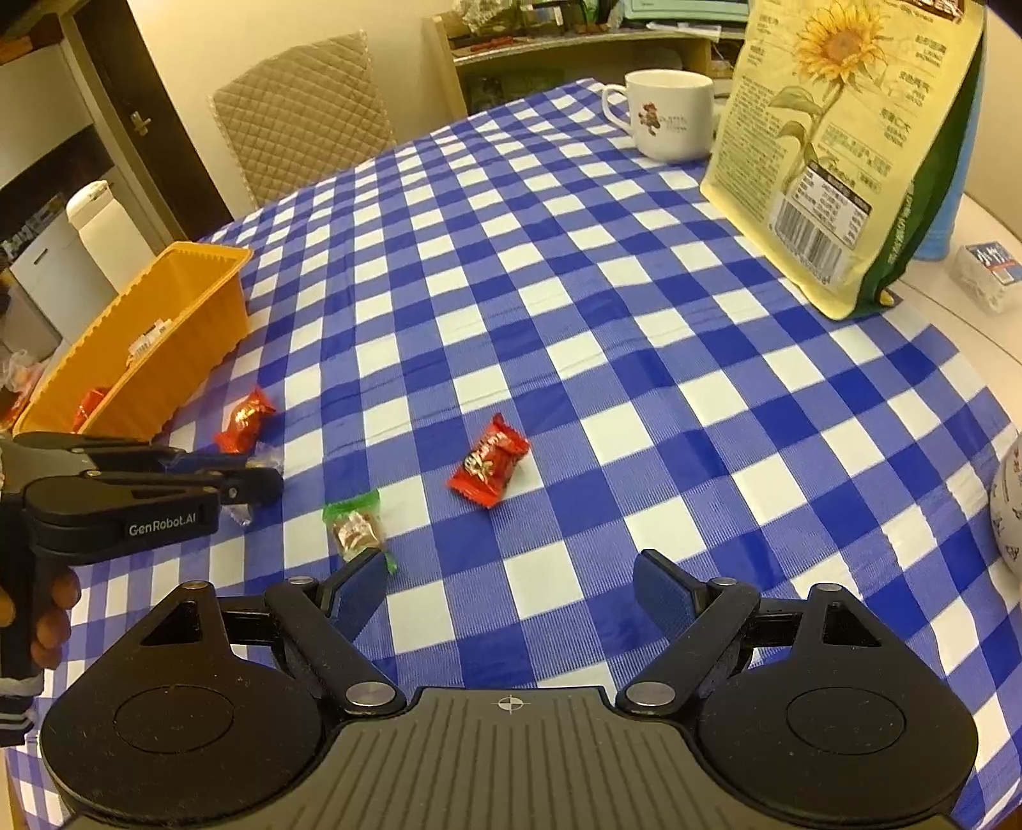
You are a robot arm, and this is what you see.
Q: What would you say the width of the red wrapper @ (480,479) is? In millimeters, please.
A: 21
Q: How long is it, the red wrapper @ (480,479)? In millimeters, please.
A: 37
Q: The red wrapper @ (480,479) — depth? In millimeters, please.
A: 210
